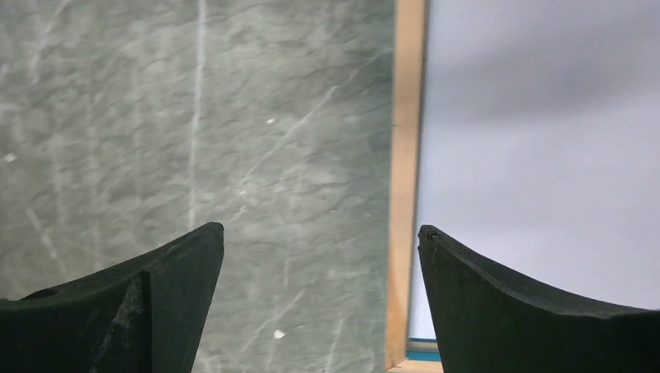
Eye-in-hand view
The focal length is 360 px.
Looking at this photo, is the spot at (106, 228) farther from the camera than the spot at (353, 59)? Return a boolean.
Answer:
true
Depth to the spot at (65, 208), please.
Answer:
It's about 0.274 metres away.
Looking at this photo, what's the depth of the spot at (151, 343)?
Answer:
Approximately 0.092 metres.
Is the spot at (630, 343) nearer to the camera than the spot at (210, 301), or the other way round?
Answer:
The spot at (630, 343) is closest.
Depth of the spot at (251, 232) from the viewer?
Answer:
That's 0.262 metres.
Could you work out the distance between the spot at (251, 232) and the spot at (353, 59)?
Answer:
My estimate is 0.141 metres.
